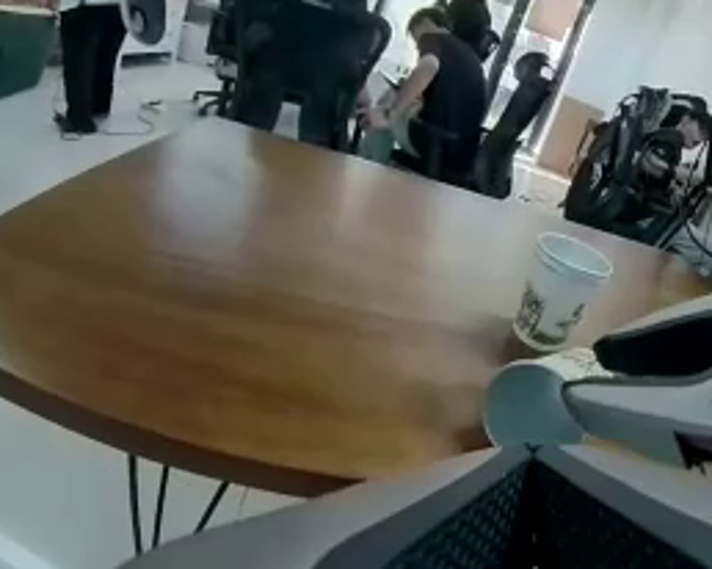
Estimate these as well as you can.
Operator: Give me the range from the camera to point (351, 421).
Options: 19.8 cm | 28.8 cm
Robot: 28.8 cm
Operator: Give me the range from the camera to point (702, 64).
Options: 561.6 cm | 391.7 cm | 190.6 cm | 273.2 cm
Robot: 273.2 cm
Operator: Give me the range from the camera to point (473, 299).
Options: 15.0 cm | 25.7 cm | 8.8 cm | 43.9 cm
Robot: 43.9 cm
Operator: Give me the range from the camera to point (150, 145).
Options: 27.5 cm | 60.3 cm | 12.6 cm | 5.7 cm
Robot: 60.3 cm
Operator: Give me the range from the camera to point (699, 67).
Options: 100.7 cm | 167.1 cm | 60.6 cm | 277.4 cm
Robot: 277.4 cm
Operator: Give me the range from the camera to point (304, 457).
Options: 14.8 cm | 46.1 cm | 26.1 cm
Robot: 26.1 cm
